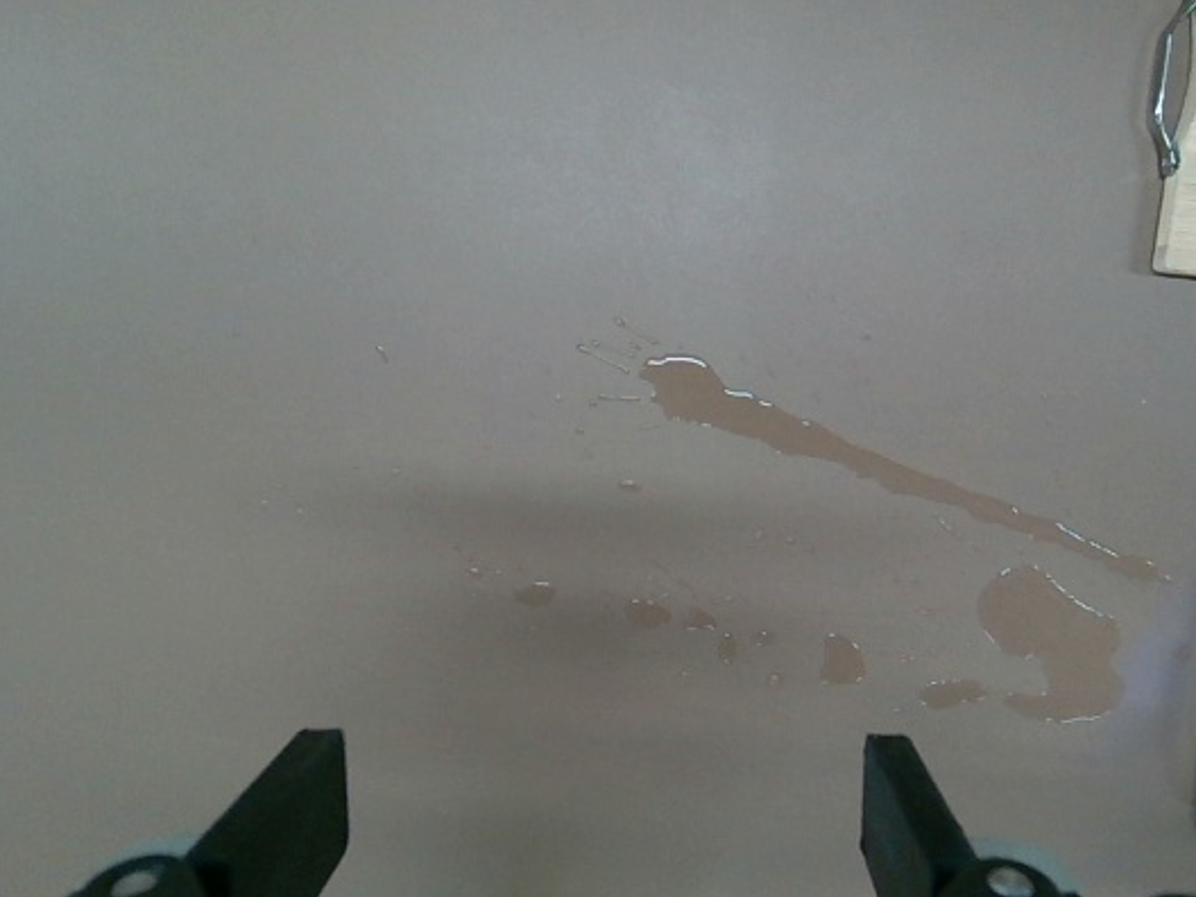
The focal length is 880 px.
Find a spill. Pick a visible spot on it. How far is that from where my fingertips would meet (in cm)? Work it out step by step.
Where the fingertips would meet: pixel (608, 754), depth ~ 16.4 cm
Spill: pixel (1031, 617), depth ~ 58.6 cm
Ahead = object depth - fingertip depth = 58.6 - 16.4 = 42.2 cm
Right of the fingertips ~ 25.7 cm
Down from the fingertips ~ 6.9 cm
Total distance = sqrt(ahead**2 + right**2 + down**2) = sqrt(42.2**2 + 25.7**2 + 6.9**2) = 49.9 cm
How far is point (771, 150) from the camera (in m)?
0.55
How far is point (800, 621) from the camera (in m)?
0.58
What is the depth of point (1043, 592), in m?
0.58
